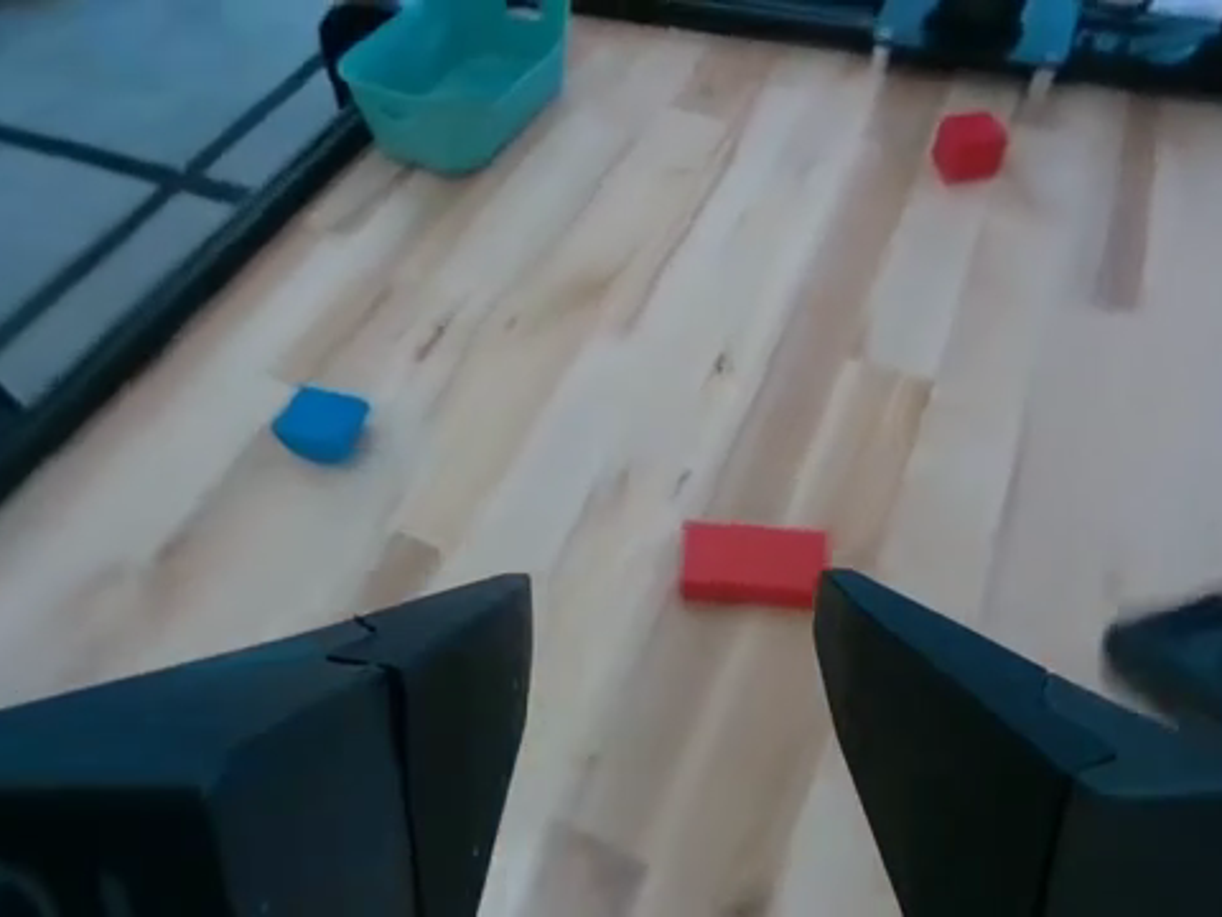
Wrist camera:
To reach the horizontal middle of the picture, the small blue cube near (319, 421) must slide right.
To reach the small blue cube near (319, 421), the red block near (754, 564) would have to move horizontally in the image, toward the left.
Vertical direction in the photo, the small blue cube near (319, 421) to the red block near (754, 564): down.
